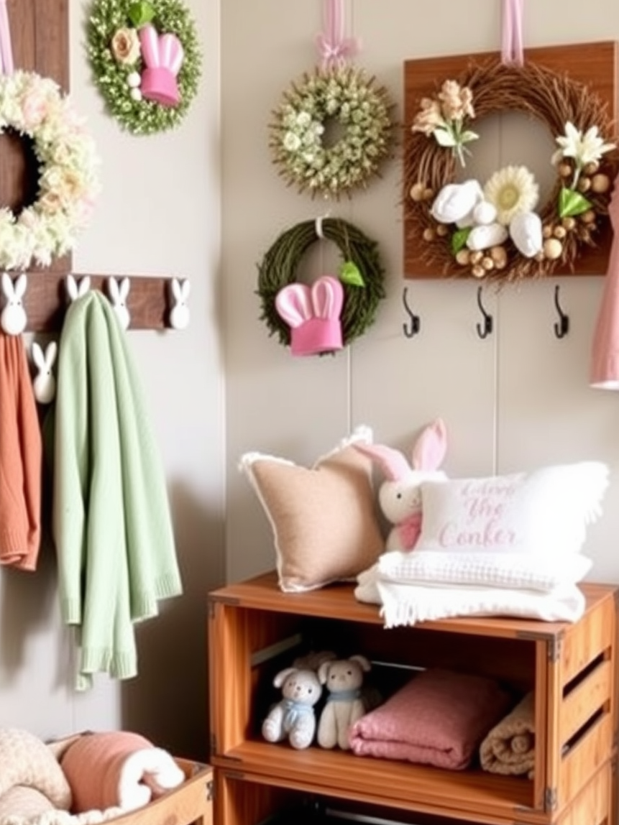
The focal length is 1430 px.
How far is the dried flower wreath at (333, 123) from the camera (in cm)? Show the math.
Edges: (335, 63), (334, 198)
Real span ≈ 29.7 cm
Span in the image = √((335 − 334)² + (198 − 63)²) = 135 px
Depth = focal length × real span / span in the image = 1430 × 29.7 / 135 = 314.6 cm
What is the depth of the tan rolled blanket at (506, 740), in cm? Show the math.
Edges: (531, 691), (529, 777)
Real span ≈ 16.4 cm
Span in the image = √((531 − 529)² + (777 − 691)²) = 86 px
Depth = focal length × real span / span in the image = 1430 × 16.4 / 86 = 272.7 cm
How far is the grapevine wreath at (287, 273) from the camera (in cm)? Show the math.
Edges: (257, 279), (385, 279)
Real span ≈ 28.4 cm
Span in the image = 385 − 257 = 128 px
Depth = focal length × real span / span in the image = 1430 × 28.4 / 128 = 317.3 cm
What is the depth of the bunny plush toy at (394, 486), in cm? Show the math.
Edges: (375, 443), (404, 552)
Real span ≈ 23.7 cm
Span in the image = √((404 − 375)² + (552 − 443)²) = 113 px
Depth = focal length × real span / span in the image = 1430 × 23.7 / 113 = 299.9 cm
